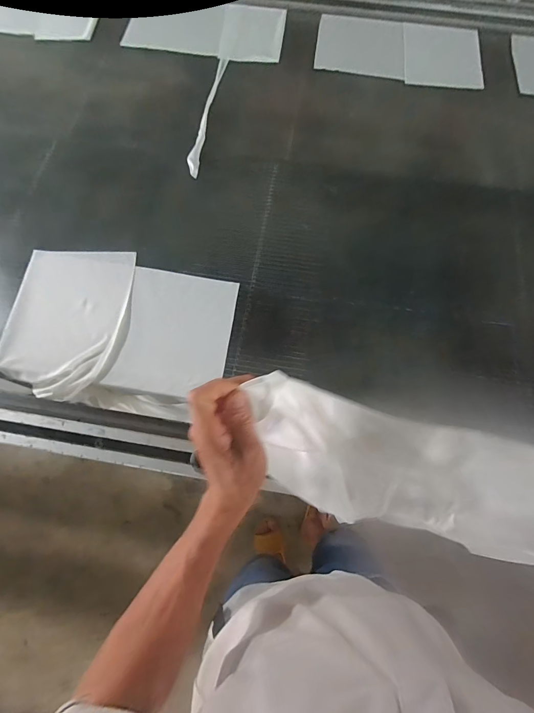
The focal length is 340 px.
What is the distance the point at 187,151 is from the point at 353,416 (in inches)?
26.70

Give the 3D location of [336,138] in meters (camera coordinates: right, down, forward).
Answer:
(0.160, -0.498, 0.767)

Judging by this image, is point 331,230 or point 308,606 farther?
point 331,230

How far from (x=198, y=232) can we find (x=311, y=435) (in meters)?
0.49

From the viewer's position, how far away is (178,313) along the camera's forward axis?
627 mm

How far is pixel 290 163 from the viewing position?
29.00 inches

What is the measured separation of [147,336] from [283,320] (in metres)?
0.25

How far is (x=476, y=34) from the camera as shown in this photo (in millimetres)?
862

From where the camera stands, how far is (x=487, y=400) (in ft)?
1.88

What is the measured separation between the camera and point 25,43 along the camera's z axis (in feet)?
2.82

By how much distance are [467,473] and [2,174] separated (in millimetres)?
1013

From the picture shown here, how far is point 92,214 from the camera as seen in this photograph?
2.243 feet

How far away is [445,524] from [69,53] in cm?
132.1

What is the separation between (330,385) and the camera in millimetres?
584

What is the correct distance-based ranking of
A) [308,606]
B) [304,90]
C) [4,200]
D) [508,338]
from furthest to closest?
[304,90], [4,200], [508,338], [308,606]

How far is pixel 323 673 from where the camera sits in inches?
8.37

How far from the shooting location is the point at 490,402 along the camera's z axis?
1.878 ft

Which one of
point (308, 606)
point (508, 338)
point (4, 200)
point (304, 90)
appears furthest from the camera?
point (304, 90)

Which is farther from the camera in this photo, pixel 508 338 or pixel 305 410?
pixel 508 338

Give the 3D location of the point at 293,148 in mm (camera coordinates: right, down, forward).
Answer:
(59, -464, 748)

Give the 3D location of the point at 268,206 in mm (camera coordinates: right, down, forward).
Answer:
(4, -309, 693)

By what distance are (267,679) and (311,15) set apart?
1.33 meters
